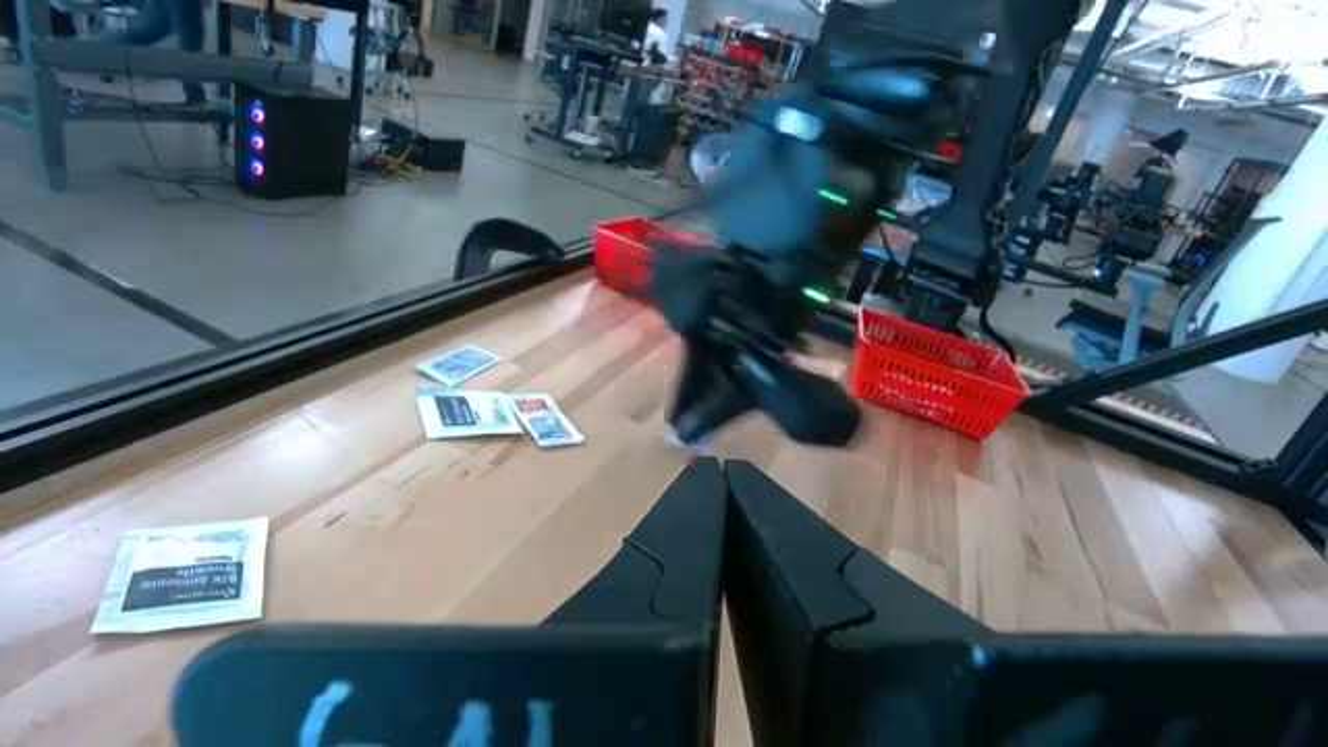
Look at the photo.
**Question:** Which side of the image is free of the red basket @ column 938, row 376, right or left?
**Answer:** left

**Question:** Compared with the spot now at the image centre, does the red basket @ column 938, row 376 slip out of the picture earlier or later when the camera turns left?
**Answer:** earlier

